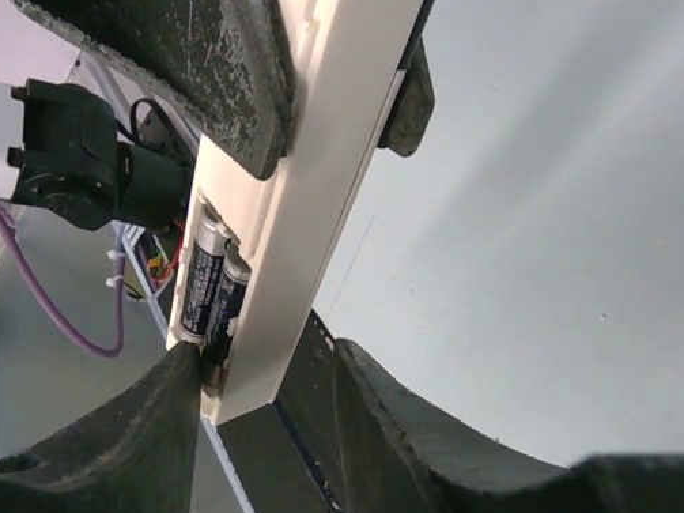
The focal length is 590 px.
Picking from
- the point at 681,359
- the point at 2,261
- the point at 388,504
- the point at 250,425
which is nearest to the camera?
the point at 388,504

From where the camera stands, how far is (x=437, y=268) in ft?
1.10

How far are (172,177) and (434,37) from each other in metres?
0.22

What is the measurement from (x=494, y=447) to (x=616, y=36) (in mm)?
279

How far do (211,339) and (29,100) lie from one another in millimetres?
322

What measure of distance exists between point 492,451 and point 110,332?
20.05 inches

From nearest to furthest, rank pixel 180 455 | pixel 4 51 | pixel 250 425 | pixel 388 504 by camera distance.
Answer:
1. pixel 388 504
2. pixel 180 455
3. pixel 250 425
4. pixel 4 51

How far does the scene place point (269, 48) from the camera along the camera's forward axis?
8.7cm

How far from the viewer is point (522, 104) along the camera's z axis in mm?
324

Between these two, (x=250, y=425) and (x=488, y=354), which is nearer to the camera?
(x=488, y=354)

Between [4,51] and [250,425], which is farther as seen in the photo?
[4,51]

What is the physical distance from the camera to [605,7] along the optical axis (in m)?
0.31

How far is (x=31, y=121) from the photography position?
368 millimetres

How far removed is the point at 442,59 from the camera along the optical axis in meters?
0.36

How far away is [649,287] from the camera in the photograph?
272mm

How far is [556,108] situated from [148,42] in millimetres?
254

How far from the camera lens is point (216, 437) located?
413 millimetres

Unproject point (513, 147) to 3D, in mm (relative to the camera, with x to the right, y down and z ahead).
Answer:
(88, -57, 323)

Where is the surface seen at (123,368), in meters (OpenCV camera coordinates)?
(-0.198, 0.101, 0.505)

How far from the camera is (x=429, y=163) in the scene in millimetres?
352

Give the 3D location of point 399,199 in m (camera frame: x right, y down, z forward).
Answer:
(0.033, -0.034, 0.361)

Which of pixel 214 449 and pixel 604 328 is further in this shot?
pixel 214 449

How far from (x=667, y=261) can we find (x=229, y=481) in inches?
11.69
